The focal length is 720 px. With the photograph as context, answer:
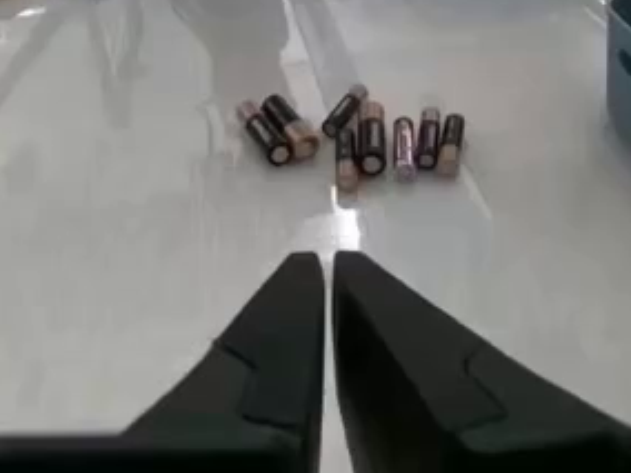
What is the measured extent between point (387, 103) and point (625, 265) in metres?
0.160

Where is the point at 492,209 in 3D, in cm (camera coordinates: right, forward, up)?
(7.9, 33.3, 1.3)

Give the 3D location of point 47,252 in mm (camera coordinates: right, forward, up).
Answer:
(-123, 322, -7)

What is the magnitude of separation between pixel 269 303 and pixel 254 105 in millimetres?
314

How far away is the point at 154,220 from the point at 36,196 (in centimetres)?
6.9

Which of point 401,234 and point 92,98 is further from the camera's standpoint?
point 92,98

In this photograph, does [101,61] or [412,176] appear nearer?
[412,176]

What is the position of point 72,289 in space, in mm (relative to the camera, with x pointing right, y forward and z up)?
(-105, 304, -23)

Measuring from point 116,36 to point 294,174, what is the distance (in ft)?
0.738

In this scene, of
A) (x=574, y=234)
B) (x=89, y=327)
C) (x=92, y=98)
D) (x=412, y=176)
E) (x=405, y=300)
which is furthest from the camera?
(x=92, y=98)

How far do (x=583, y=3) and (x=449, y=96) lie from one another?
0.163 metres

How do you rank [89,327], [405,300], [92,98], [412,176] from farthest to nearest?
[92,98] → [412,176] → [89,327] → [405,300]

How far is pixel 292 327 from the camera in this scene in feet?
0.260

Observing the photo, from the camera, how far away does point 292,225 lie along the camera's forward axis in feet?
1.083

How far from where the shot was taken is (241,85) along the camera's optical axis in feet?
1.422

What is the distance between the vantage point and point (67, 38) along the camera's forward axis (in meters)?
0.502

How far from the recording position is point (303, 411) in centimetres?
6.4

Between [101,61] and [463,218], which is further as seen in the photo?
[101,61]

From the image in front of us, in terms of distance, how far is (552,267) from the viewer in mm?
304

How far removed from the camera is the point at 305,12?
51.3 cm

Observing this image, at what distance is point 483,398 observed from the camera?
0.066m

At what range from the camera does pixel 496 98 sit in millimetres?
404

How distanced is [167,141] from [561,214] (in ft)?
0.669
